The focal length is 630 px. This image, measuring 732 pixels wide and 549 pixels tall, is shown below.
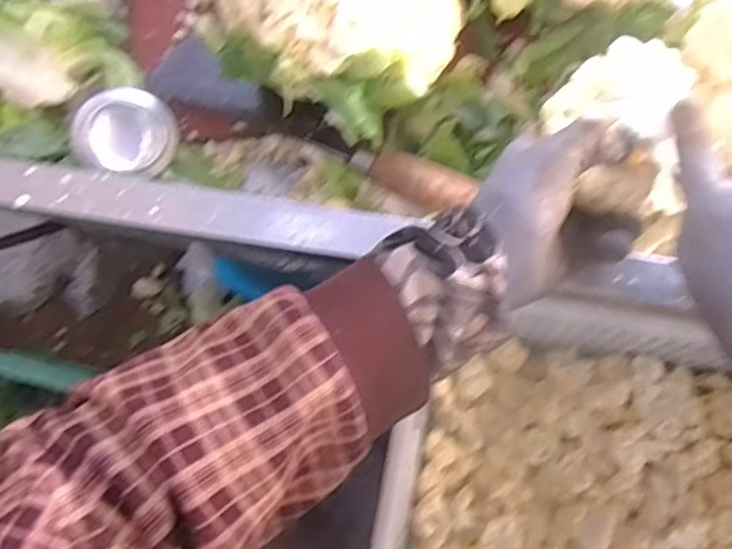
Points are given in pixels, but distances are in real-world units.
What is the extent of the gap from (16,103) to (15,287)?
0.426 meters

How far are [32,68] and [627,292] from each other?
17.15 inches

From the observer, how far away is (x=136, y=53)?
20.31 inches

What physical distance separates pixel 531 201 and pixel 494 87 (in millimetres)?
201

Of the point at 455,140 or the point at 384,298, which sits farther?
the point at 455,140

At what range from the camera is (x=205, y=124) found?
0.494 metres

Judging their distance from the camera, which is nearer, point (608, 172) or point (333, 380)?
point (333, 380)

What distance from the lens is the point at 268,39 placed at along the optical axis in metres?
0.383

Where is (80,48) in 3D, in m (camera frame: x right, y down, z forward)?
(-0.206, -0.169, 0.494)

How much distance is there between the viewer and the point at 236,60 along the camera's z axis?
1.343 ft

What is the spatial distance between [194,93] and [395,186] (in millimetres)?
170

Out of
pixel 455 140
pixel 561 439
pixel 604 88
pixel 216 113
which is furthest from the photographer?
pixel 561 439

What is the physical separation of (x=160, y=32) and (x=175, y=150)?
4.33 inches

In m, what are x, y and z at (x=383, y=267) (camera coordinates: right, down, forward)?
(0.010, -0.004, 0.313)

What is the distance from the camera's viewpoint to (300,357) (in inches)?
11.30

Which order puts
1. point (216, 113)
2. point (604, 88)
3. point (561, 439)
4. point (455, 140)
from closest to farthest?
point (604, 88) → point (455, 140) → point (216, 113) → point (561, 439)

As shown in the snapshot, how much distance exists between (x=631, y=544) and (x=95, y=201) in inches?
22.84

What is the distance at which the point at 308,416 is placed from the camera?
282 millimetres

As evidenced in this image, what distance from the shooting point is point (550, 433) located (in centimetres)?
67.8

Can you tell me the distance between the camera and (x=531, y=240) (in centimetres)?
29.6

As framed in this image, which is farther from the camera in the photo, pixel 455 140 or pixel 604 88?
pixel 455 140

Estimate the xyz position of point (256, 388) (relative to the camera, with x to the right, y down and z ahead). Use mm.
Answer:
(-45, 48, 287)

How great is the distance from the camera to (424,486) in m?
0.697
